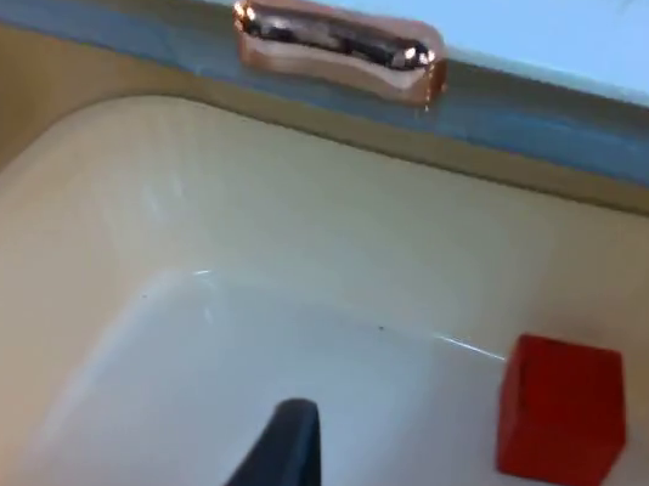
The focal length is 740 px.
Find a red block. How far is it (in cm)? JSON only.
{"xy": [563, 411], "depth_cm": 32.2}
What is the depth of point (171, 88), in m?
0.35
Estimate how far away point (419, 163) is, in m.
0.33
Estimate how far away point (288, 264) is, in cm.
41.1
